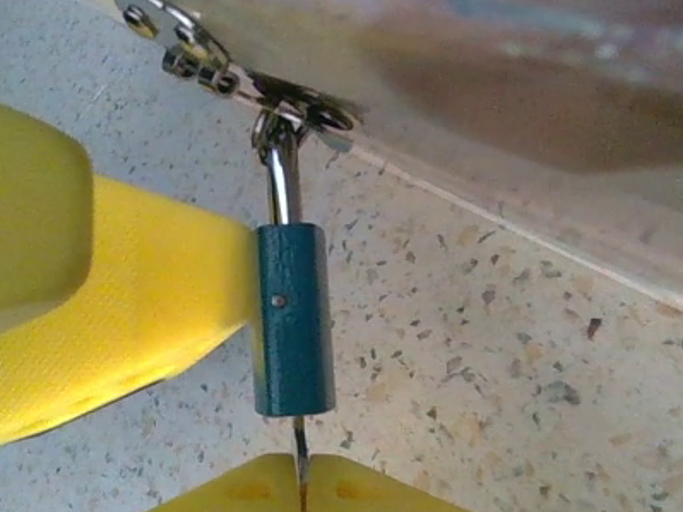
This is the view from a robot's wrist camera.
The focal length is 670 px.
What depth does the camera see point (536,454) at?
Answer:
About 4.4 in.
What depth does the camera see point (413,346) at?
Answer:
About 5.2 in.
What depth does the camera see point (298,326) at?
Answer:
About 3.6 in.
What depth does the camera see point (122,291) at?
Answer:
About 3.9 in.
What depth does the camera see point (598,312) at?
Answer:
About 4.4 in.
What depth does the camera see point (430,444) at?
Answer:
About 4.9 in.
